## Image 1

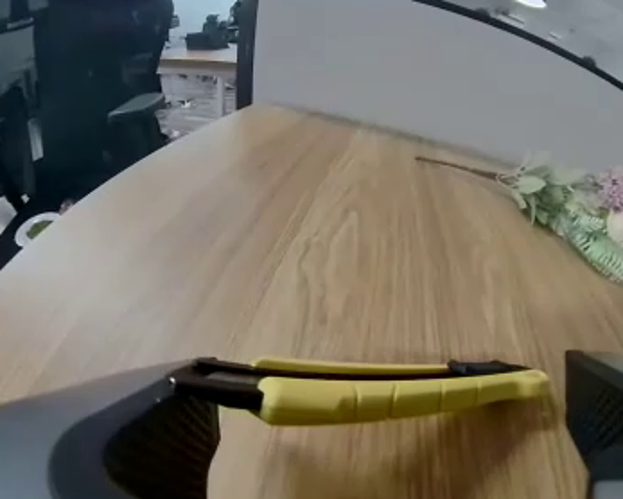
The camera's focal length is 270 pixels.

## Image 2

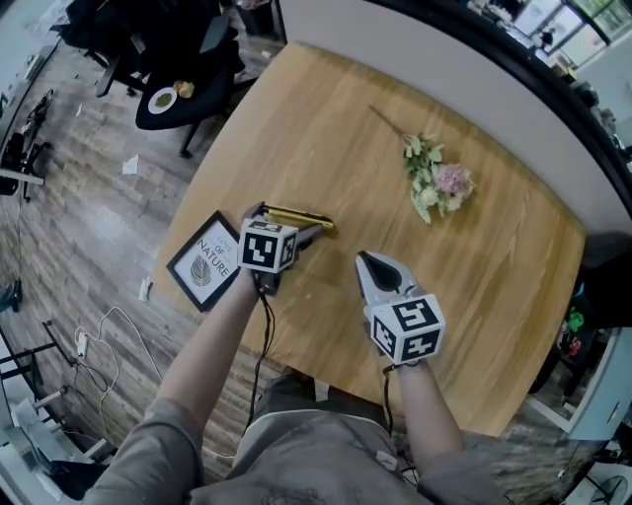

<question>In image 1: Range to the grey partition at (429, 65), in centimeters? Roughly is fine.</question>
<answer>~38 centimetres</answer>
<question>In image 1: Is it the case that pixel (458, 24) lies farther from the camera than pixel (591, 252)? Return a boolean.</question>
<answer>True</answer>
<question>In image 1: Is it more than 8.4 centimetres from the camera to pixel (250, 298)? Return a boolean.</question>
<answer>True</answer>
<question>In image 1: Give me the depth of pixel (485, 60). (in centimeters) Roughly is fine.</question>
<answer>~34 centimetres</answer>
